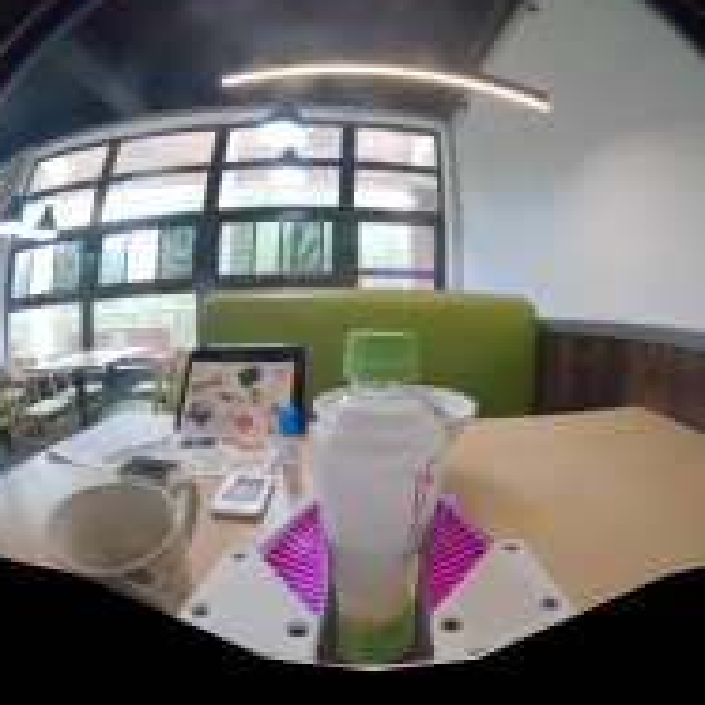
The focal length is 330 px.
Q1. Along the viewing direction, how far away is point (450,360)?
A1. Approximately 1.30m

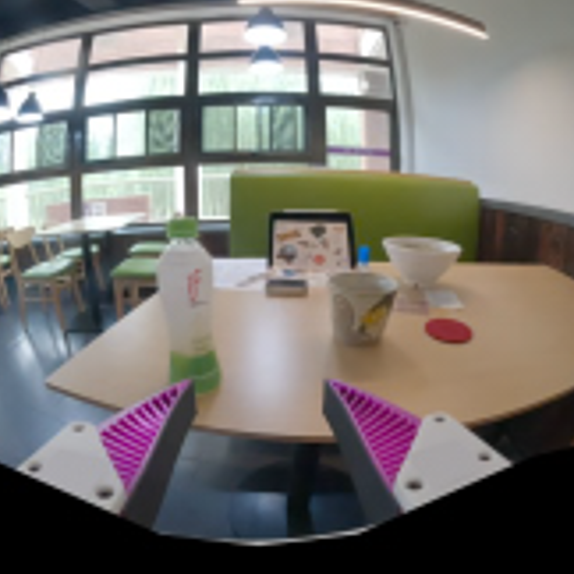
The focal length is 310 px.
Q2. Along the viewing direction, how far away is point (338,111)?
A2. Approximately 3.06m

